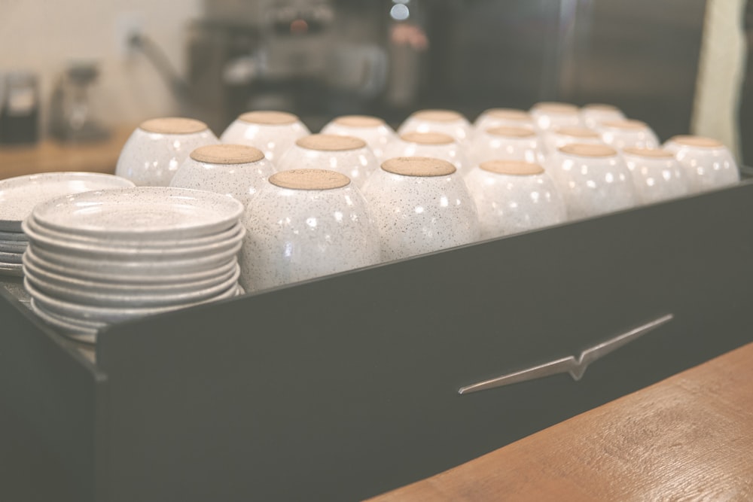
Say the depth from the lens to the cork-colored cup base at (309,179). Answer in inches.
About 36.0 in.

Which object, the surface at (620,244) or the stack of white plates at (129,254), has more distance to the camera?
The surface at (620,244).

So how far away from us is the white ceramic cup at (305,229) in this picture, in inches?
About 34.7 in.

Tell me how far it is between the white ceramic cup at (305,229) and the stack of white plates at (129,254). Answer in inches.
About 5.5 in.

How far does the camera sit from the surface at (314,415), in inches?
About 33.6 in.

